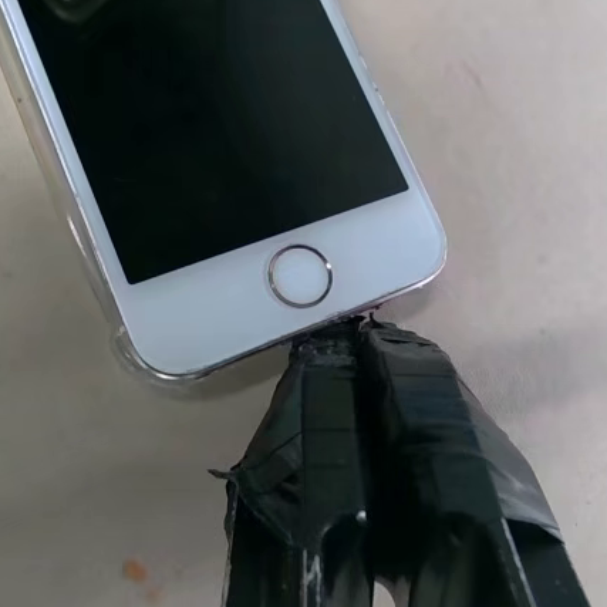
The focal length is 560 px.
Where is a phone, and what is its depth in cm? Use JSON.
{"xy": [306, 192], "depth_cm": 9.8}
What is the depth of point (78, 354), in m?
0.093
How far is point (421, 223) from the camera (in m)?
0.105
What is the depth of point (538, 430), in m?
0.112
